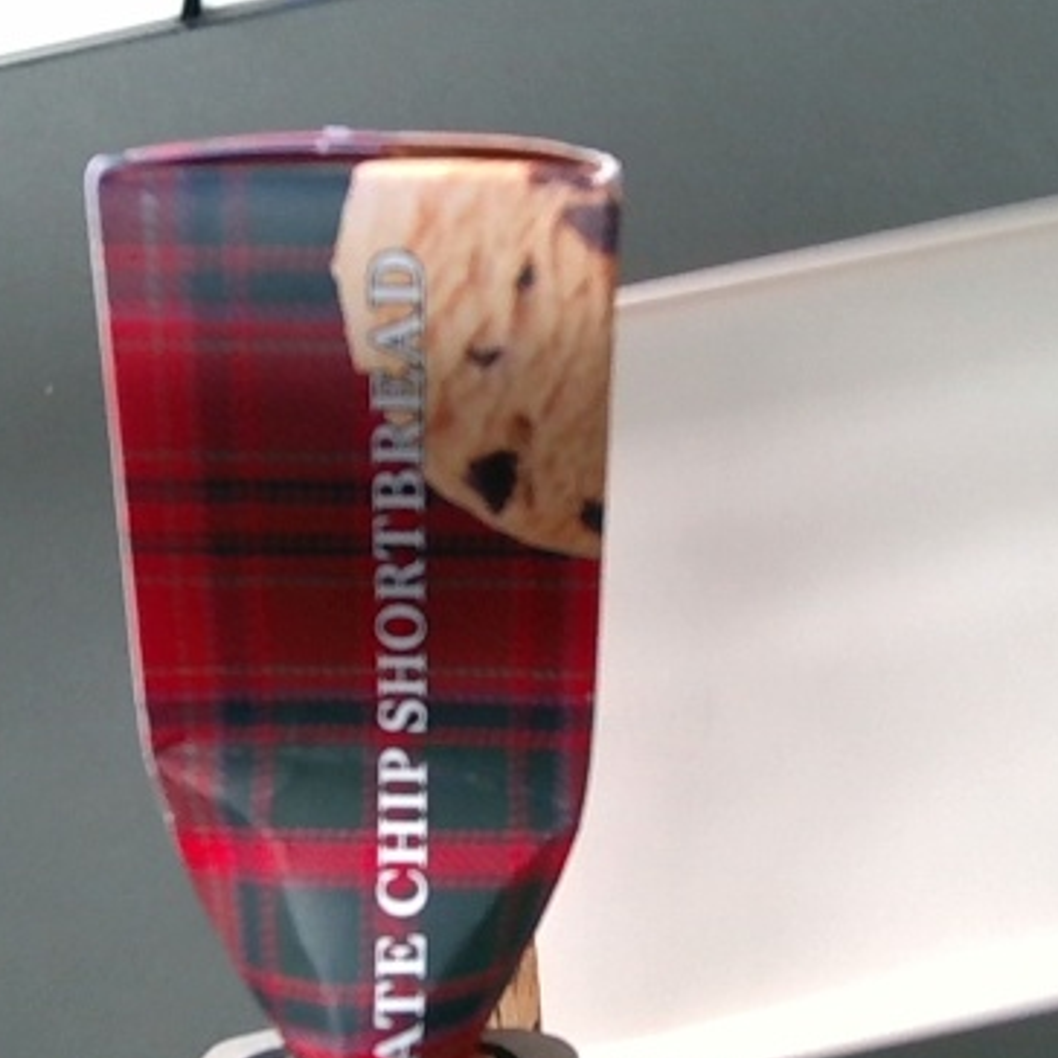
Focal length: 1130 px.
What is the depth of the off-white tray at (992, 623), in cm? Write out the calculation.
Actual size ≈ 27.7 cm
Edge pixels: (860, 242), (1022, 1013)
Size in pixels = √((1022 - 860)² + (1013 - 242)²) = 788 px
Depth = focal length × actual size / size in pixels = 1130 × 27.7 / 788 = 39.7 cm
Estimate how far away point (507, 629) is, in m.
0.10
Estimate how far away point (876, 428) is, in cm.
37.9
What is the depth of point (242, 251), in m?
0.10
